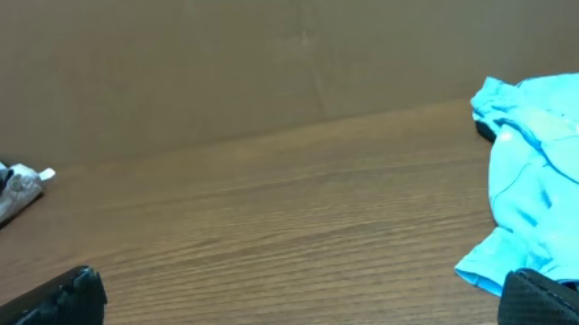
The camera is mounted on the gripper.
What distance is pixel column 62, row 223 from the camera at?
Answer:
23.4 in.
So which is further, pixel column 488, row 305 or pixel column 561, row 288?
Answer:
Pixel column 488, row 305.
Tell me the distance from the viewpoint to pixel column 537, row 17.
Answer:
20.2 in.
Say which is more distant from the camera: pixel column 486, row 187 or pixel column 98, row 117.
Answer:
Pixel column 98, row 117.
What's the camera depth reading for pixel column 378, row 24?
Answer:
21.7 in.
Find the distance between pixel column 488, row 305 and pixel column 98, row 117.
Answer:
25.0 in.
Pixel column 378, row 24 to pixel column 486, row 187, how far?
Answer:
10.3 in.
